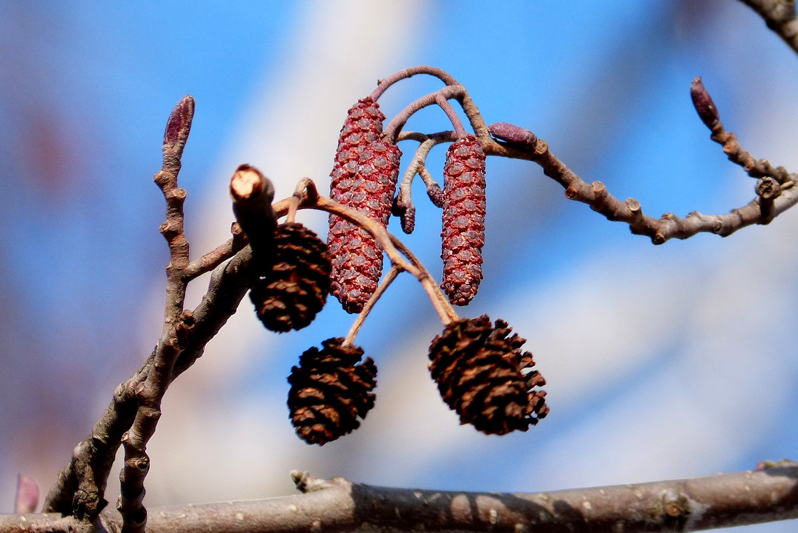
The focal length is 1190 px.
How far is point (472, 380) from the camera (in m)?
0.142
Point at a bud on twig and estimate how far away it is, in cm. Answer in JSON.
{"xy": [178, 129], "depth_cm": 17.1}
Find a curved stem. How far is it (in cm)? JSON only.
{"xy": [384, 244], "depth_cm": 14.4}
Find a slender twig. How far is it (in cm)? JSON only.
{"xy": [176, 209], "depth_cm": 17.1}
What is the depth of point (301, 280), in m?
0.141
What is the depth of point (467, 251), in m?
0.194
